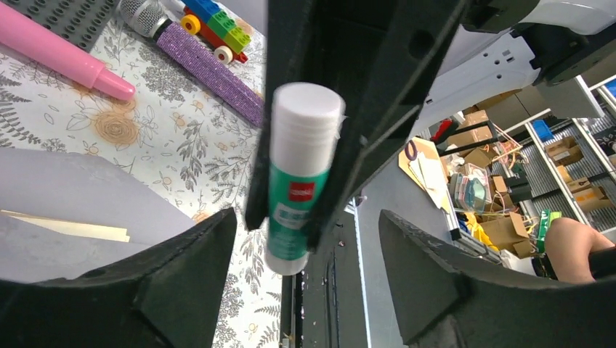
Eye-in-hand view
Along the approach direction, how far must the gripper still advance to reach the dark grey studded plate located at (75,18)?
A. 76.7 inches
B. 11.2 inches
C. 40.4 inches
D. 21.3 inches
B. 11.2 inches
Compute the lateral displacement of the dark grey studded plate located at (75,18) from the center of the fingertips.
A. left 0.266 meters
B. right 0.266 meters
A. left 0.266 meters
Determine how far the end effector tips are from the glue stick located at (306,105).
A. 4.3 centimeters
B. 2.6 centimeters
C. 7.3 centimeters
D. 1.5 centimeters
C. 7.3 centimeters
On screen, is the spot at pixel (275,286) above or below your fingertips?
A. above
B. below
B. below
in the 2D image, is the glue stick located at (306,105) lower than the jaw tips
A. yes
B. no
B. no
